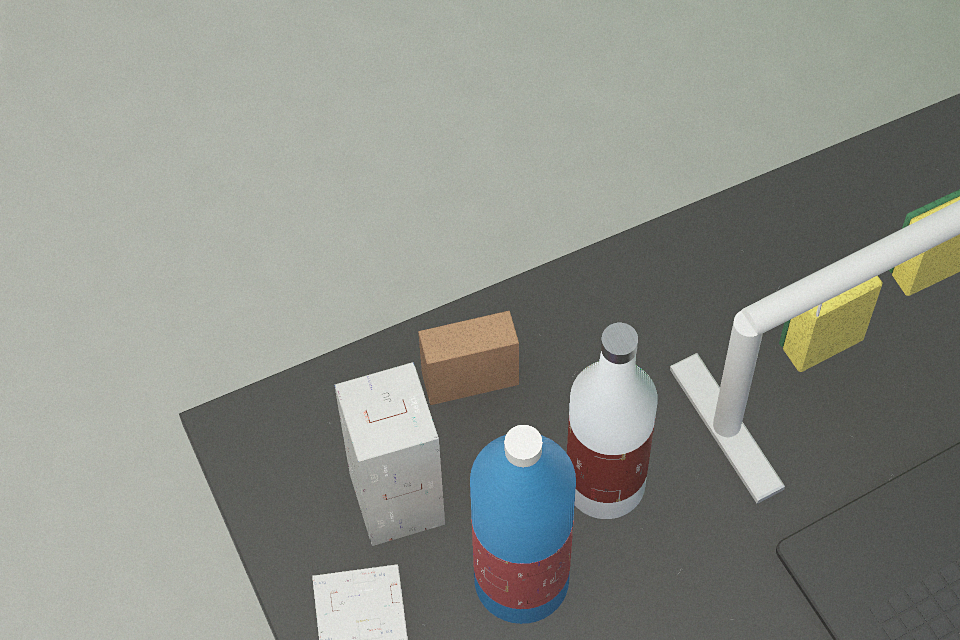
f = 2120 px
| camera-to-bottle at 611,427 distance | 1.8 m |
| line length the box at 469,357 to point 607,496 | 0.2 m |
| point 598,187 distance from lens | 2.9 m |
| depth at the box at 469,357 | 2.0 m |
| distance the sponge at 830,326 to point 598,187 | 1.0 m |
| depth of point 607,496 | 1.9 m |
